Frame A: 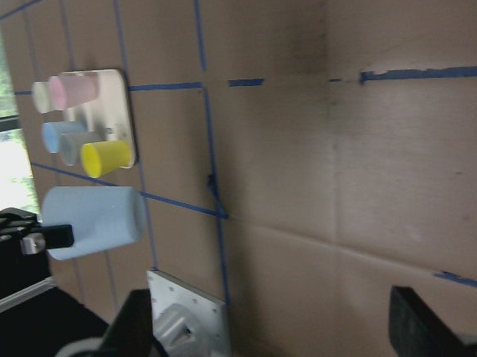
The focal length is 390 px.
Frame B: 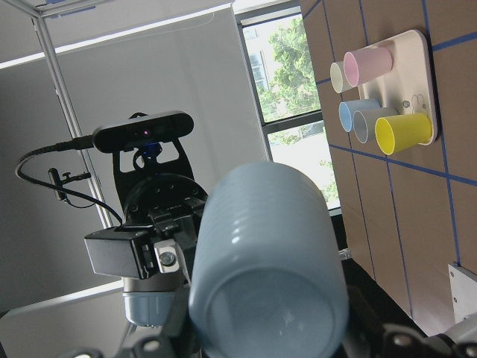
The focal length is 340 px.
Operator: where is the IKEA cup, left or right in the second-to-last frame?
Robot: Left
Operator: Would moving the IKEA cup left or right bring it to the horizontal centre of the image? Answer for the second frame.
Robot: Left
